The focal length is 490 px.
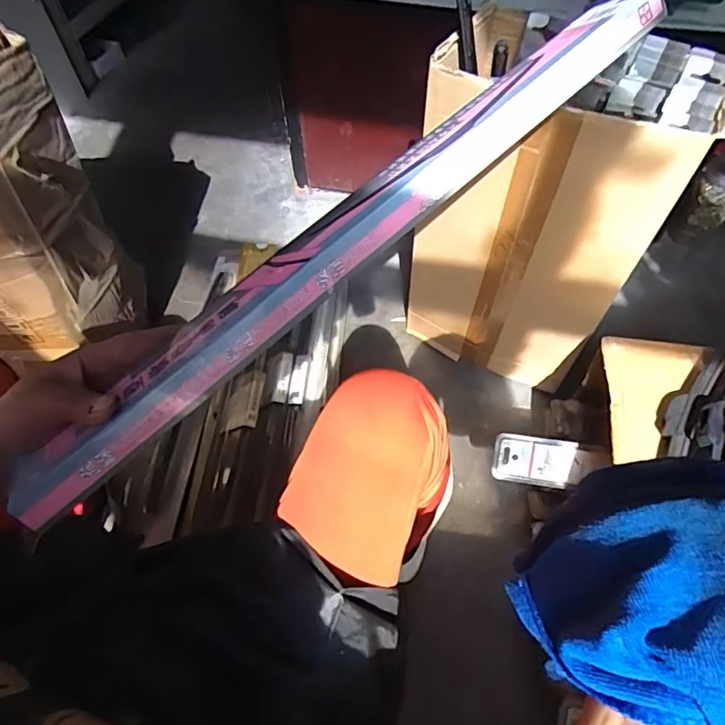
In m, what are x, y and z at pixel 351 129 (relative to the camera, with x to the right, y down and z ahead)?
(-0.026, -0.577, 1.201)

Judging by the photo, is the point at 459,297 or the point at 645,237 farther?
the point at 459,297

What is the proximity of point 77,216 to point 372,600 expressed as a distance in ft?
2.35

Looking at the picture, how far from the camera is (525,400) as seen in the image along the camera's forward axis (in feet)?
3.14

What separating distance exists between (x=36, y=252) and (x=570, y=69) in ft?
2.38

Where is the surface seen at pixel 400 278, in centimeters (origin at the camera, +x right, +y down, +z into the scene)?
(8.8, -19.4, 112.4)

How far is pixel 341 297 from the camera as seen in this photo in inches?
42.17

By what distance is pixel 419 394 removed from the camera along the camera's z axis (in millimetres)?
461

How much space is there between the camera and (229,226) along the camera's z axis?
1.29 meters

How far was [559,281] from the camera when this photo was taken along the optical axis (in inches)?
28.74

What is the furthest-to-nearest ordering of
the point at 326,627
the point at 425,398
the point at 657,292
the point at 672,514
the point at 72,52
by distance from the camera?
the point at 72,52 > the point at 657,292 > the point at 425,398 > the point at 326,627 > the point at 672,514

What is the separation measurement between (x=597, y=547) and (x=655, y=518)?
3.2 centimetres

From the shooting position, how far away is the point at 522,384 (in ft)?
3.20

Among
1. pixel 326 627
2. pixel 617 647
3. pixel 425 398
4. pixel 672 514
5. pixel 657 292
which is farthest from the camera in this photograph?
pixel 657 292

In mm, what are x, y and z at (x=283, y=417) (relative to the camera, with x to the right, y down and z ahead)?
(-134, 94, 845)

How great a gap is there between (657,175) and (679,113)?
0.214 ft

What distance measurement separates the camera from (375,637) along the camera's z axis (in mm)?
389

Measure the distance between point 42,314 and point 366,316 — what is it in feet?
1.95

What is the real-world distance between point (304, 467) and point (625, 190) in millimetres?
495

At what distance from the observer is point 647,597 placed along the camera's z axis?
8.23 inches

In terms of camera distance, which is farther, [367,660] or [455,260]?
[455,260]

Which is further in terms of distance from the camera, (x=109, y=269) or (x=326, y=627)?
(x=109, y=269)

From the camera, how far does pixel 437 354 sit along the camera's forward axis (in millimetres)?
1043
